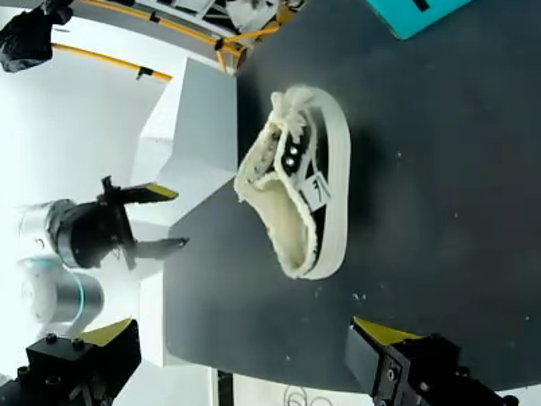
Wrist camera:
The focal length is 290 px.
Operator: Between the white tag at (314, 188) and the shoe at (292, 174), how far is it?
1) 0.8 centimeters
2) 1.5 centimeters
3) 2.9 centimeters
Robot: 3
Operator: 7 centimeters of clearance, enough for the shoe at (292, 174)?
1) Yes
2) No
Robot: 2
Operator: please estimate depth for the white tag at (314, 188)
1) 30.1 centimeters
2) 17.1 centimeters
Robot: 1
